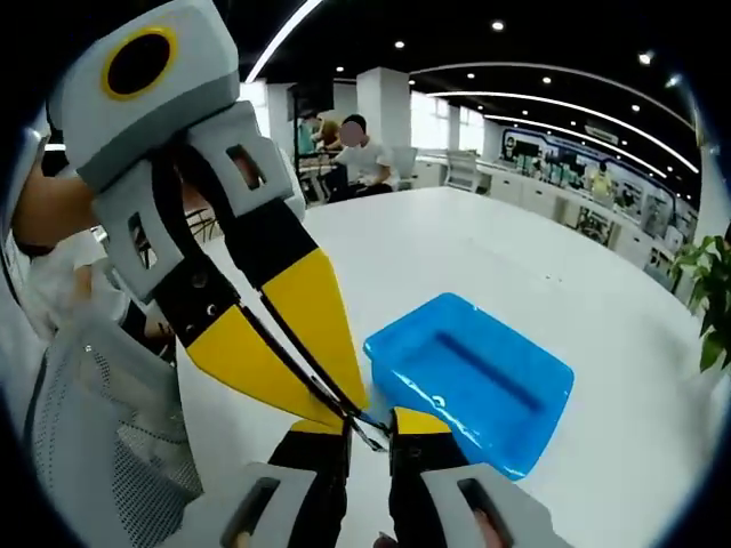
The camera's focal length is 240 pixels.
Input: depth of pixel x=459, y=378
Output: I'd estimate 218 millimeters.
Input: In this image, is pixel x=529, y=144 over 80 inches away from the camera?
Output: Yes
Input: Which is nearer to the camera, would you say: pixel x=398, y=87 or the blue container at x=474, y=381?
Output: Pretty sure it's the blue container at x=474, y=381.
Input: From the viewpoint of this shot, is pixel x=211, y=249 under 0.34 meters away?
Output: No
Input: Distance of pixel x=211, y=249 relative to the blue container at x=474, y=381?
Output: That's roughly 624 millimeters.
